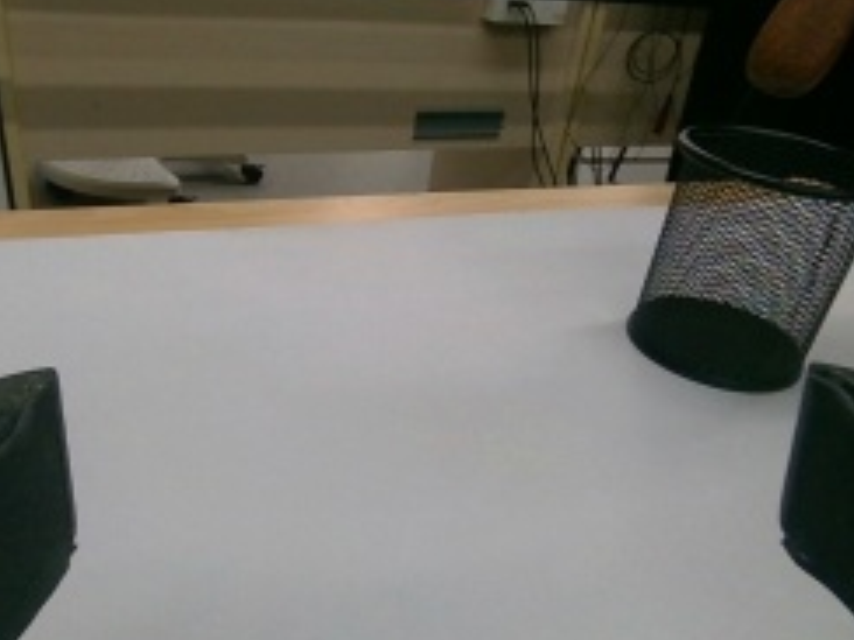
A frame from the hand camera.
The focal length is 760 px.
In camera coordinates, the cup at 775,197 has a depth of 30.2 cm.
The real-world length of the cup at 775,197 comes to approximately 12.5 cm.
